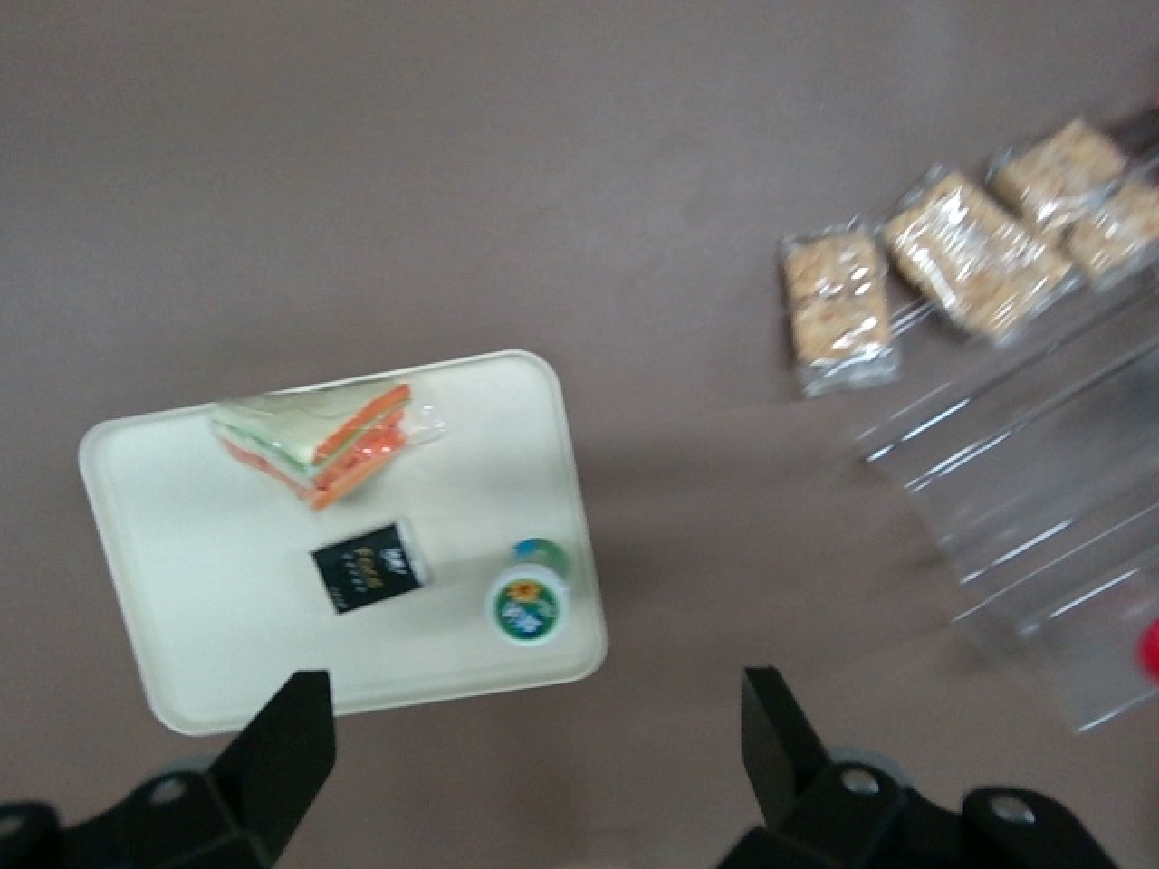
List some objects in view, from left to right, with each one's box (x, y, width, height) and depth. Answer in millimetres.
white tray: [80, 351, 527, 384], 566 mm
wrapped sandwich: [210, 378, 201, 131], 445 mm
black packet: [311, 523, 113, 91], 528 mm
small round container: [485, 538, 85, 108], 469 mm
clear plastic container: [846, 268, 313, 462], 525 mm

